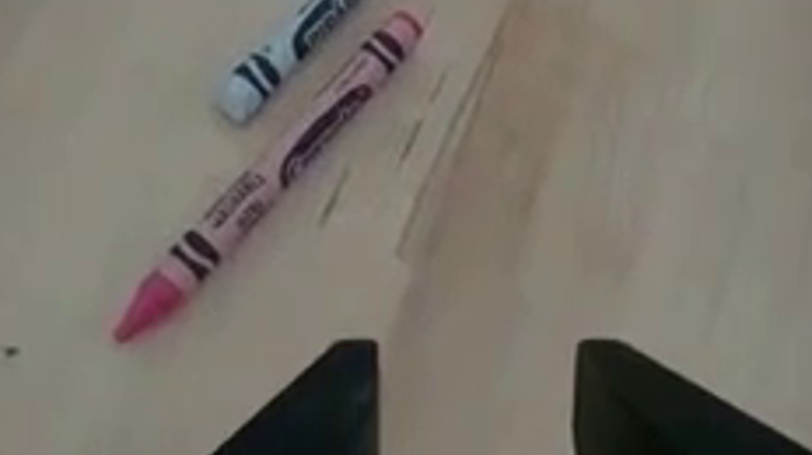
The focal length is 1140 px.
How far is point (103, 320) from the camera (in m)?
0.217
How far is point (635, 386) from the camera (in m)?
0.092
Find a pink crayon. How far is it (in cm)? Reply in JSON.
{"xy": [236, 211], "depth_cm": 22.6}
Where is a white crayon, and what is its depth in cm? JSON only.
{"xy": [260, 71], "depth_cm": 23.7}
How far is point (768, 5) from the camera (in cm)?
27.8
